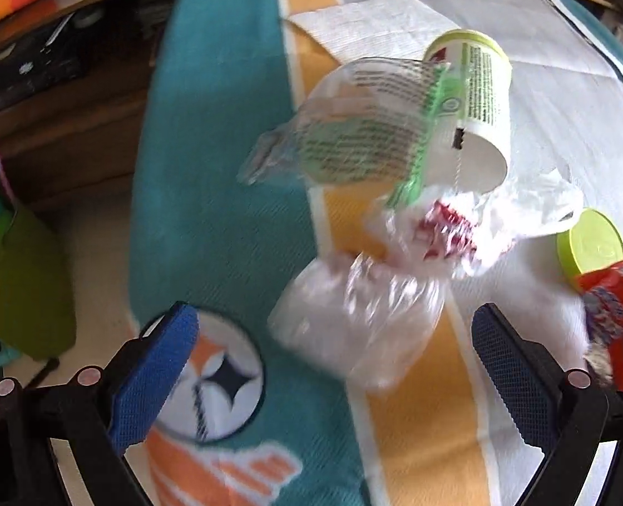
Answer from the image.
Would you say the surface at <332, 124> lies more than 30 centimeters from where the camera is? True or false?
False
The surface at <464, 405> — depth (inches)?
Approximately 5.1 inches
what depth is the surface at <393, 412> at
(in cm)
Approximately 12.8 centimeters
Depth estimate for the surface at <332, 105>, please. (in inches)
Approximately 5.5 inches
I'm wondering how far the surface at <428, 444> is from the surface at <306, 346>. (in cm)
Approximately 6.9 centimeters
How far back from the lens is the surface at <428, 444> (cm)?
Approximately 12.3 centimeters
